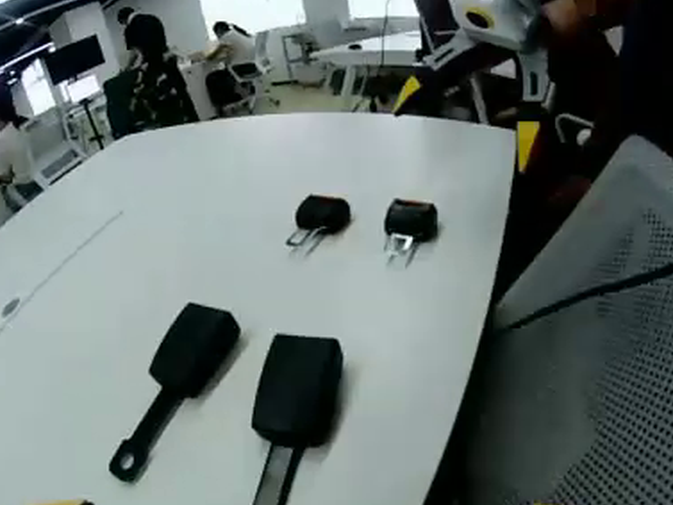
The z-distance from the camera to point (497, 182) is 18.8 inches.
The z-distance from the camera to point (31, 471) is 7.7 inches.
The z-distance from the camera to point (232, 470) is 8.1 inches.
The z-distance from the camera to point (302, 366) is 9.3 inches.
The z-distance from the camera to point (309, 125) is 29.5 inches.
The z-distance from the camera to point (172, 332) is 10.8 inches.
